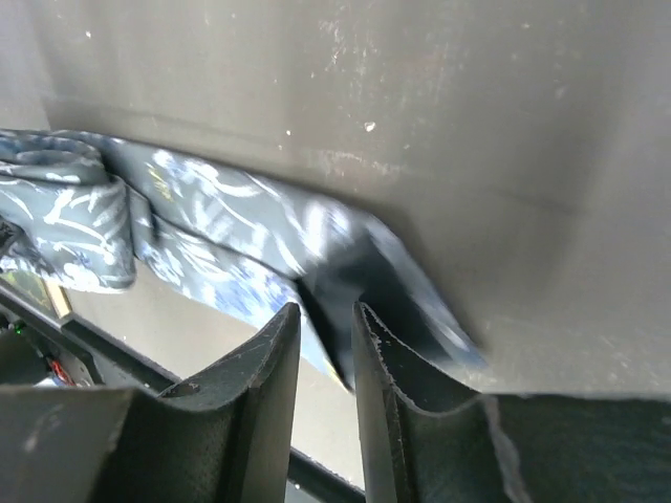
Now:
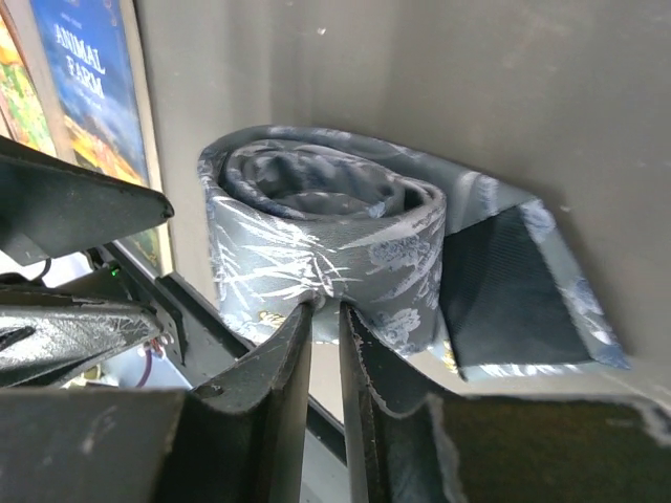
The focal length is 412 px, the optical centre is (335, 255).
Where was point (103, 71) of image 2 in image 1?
out of view
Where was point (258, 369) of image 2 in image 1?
on the gripper
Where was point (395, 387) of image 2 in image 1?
on the gripper
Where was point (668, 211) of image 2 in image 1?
[343, 108]
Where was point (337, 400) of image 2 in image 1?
hidden
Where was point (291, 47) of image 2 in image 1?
[75, 56]
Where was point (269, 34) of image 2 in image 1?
[56, 48]
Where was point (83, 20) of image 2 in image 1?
out of view
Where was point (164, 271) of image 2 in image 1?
[60, 313]
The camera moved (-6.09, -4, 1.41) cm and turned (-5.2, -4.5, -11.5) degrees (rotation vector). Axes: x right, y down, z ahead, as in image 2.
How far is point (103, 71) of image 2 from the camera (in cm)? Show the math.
Same point in image 1: out of view, so can't triangulate
Depth by eye ≈ 25.9 cm
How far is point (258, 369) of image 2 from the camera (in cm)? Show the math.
Same point in image 1: it moves with the camera, so can't triangulate
Depth by eye ≈ 8.6 cm
